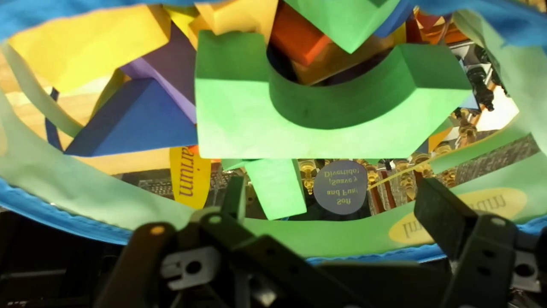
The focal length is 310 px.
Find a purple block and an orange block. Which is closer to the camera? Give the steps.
Purple block: at (166, 65), depth ≈ 22.7 cm
Orange block: at (299, 39), depth ≈ 18.2 cm
Comparison: 18.2 < 22.7
Closer to the camera: orange block
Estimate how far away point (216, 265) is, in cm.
11.5
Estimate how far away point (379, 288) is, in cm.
8.5
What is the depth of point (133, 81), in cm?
24.0
